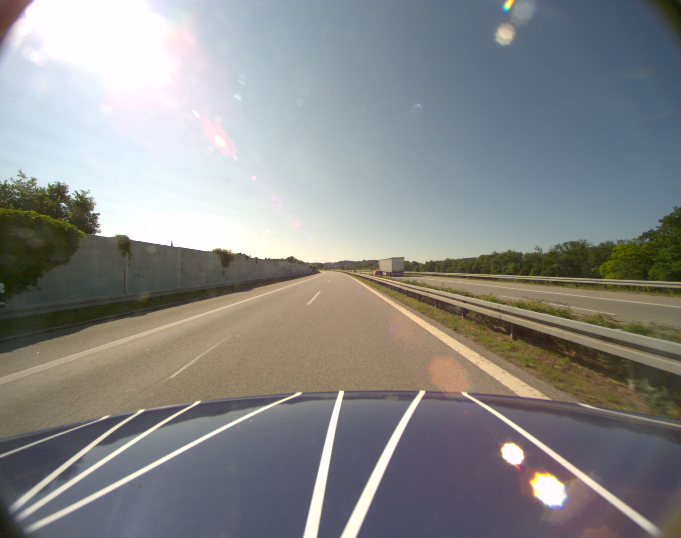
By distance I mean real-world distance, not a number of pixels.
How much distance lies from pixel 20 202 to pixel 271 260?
25796 millimetres

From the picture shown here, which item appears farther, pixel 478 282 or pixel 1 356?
pixel 478 282

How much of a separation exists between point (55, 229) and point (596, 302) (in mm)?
23201

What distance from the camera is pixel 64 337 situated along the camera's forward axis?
6675 millimetres

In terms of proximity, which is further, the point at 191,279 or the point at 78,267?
the point at 191,279

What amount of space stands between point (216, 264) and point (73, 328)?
14066 mm

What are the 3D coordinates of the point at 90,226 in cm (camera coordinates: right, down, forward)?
(-1659, -296, 1577)

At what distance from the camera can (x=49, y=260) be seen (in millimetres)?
8755

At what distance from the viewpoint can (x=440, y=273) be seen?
42257mm

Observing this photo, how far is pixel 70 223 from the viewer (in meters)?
14.0

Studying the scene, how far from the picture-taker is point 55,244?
8.59m

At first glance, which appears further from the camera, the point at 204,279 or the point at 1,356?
the point at 204,279

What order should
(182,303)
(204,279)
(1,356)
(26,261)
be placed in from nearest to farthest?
(1,356)
(26,261)
(182,303)
(204,279)

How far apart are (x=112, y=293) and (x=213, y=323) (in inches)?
290

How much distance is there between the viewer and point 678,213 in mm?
56656

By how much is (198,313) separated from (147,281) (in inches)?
241

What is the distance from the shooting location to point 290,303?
1213 centimetres

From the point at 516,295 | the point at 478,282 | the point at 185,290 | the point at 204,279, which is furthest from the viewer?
the point at 478,282

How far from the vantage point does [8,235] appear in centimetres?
738

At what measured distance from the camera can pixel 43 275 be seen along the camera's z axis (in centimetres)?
861

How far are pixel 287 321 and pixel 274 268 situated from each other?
34007 mm

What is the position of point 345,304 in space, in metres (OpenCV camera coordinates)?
(0.17, 1.53, 11.25)

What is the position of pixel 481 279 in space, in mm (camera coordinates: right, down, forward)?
(17233, 928, 29465)
